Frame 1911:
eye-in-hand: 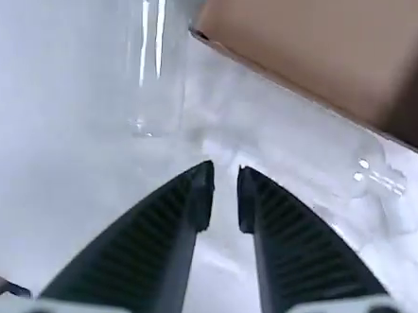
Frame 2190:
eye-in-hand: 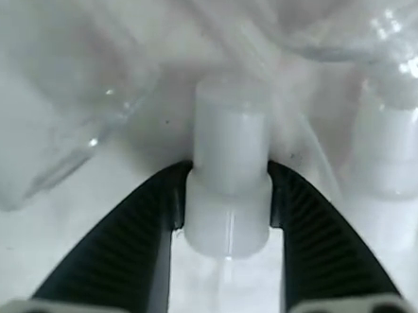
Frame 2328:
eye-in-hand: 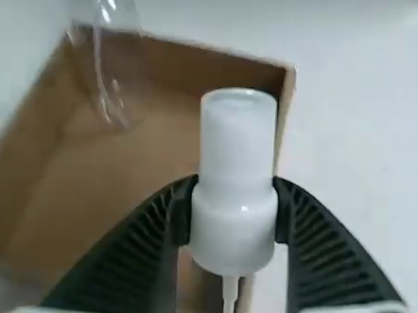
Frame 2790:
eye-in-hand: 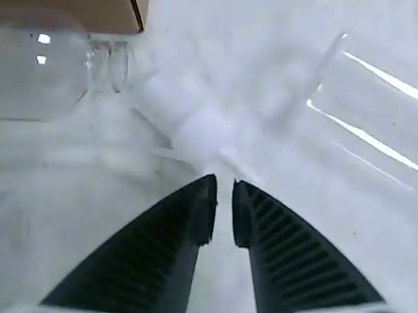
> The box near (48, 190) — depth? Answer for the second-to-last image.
about 0.295 metres
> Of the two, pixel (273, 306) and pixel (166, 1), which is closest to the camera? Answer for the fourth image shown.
pixel (273, 306)
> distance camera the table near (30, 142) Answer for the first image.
about 0.283 metres
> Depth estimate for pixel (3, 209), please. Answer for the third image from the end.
about 0.137 metres
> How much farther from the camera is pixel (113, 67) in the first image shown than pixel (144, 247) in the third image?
0.166 metres
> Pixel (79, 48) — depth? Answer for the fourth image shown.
about 0.186 metres
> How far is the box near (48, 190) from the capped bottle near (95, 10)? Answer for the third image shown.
about 0.124 metres
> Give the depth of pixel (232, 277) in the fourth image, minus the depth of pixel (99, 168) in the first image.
-0.117 metres
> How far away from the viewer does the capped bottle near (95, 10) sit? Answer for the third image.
about 0.247 metres
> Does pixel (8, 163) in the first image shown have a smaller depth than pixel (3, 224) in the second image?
no
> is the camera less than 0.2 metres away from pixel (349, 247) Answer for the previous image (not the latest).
yes
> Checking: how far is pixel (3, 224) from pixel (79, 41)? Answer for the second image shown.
about 0.064 metres
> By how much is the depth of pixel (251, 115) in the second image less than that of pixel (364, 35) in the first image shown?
0.146 metres
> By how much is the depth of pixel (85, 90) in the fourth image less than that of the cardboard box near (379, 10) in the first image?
0.069 metres
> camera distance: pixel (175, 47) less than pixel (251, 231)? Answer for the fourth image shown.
no
